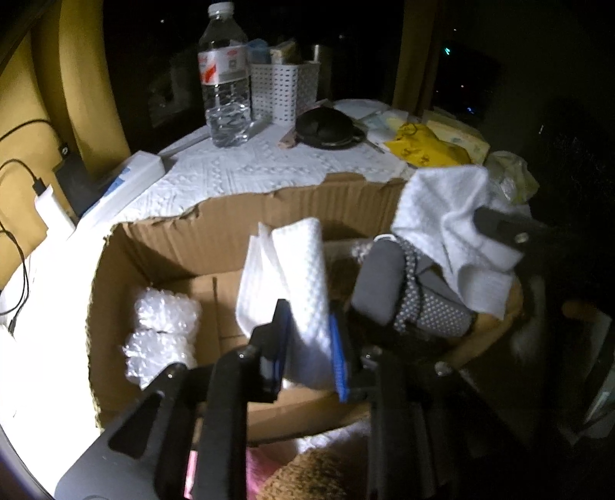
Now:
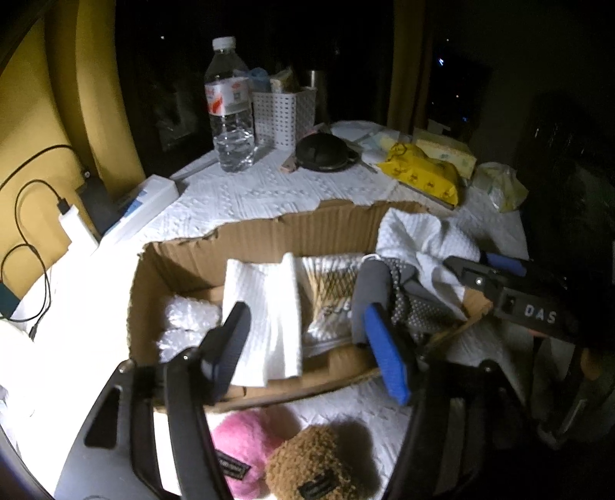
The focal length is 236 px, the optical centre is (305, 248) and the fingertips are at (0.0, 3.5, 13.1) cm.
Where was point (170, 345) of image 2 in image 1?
[138, 351]
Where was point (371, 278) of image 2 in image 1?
[382, 263]
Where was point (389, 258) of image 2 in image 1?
[406, 240]
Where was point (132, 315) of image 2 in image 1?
[93, 314]
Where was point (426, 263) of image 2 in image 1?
[454, 247]
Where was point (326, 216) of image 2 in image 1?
[333, 193]
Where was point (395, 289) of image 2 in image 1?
[409, 279]
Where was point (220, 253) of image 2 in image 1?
[203, 236]
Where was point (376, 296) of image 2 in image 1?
[385, 285]
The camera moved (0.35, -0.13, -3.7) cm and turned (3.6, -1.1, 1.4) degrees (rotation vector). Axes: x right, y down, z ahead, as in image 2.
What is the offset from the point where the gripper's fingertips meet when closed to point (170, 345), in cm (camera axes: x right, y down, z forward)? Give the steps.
In image 1: (138, 351)
Lens distortion: too large to triangulate
Estimated depth: about 12.9 cm
Right of the camera: about -9.0 cm
Down from the camera: about 6.4 cm
From the fingertips = (right, down, depth) - fingertips = (-9.0, 6.4, 12.9) - (0.0, 3.5, 13.1) = (-9.0, 2.9, -0.2) cm
Is that point where the fingertips would close? no
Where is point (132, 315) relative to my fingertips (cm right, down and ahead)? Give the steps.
In image 1: (93, 314)
Lens distortion: too large to triangulate
Estimated depth: about 12.1 cm
Right of the camera: about -11.4 cm
Down from the camera: about 4.4 cm
From the fingertips = (right, down, depth) - fingertips = (-11.4, 4.4, 12.1) - (0.0, 3.5, 13.1) = (-11.4, 0.9, -1.0) cm
Is that point where the fingertips would close? no
